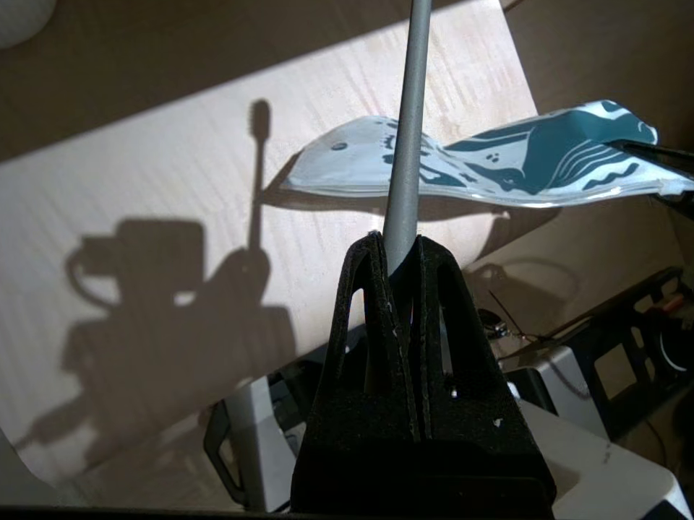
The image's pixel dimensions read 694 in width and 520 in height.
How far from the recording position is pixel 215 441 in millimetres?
862

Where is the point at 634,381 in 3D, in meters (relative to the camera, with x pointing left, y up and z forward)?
(-0.349, -0.148, 0.557)

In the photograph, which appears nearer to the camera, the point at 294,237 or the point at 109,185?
the point at 109,185

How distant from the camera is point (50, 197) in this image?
0.978ft

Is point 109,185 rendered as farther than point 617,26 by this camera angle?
No

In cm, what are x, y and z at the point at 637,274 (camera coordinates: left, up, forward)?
(-87.1, -4.2, 138.3)

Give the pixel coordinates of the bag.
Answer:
(530, 158)

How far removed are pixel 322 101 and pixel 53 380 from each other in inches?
10.36

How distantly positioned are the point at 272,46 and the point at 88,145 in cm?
14.1

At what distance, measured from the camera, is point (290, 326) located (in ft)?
1.146

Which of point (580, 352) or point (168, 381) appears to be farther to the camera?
point (580, 352)

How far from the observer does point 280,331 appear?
0.347 metres

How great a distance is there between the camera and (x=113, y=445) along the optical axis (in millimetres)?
318

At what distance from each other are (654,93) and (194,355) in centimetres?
151.8

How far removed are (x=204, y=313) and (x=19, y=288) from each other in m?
0.113

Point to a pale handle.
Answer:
(409, 144)

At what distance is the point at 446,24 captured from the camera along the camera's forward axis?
38.6cm

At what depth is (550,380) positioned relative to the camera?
521 millimetres

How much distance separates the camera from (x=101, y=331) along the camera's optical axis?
12.20 inches
